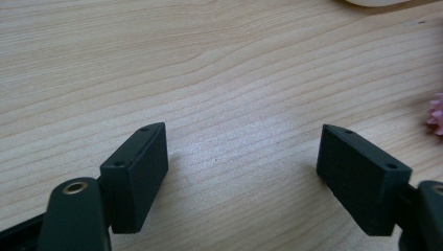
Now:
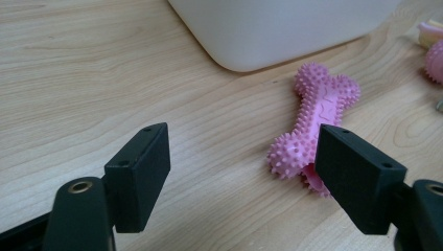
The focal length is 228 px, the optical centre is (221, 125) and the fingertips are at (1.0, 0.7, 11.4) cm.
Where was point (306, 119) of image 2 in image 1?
out of view
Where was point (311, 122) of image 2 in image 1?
out of view
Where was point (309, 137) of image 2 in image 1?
out of view
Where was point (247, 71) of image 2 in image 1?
[381, 6]
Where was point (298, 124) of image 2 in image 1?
out of view
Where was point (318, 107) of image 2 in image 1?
out of view
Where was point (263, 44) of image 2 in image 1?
out of view
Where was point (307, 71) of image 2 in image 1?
out of view
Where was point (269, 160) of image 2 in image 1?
[431, 120]
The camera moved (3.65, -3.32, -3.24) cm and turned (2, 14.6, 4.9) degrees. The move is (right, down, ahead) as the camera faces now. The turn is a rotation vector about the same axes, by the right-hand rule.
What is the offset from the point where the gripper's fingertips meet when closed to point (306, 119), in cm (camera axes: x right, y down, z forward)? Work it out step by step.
In image 1: out of view, so can't triangulate
Depth ≈ 17.0 cm
Right of the camera = (x − centre x) × depth / focal length = (306 − 221) × 17.0 / 228 = 6.3 cm
Down from the camera = (y − centre y) × depth / focal length = (119 − 125) × 17.0 / 228 = -0.4 cm
From the fingertips = (right, down, depth) − fingertips = (6.3, -0.4, 17.0) − (1.0, 0.7, 11.4) = (5.3, -1.1, 5.6) cm
Between the fingers? no
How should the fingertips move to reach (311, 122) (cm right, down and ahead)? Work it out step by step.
In image 1: out of view, so can't triangulate
Depth ≈ 16.5 cm
Right of the camera = (x − centre x) × depth / focal length = (311 − 221) × 16.5 / 228 = 6.5 cm
Down from the camera = (y − centre y) × depth / focal length = (122 − 125) × 16.5 / 228 = -0.2 cm
From the fingertips = (right, down, depth) − fingertips = (6.5, -0.2, 16.5) − (1.0, 0.7, 11.4) = (5.5, -0.9, 5.1) cm
Between the fingers? no
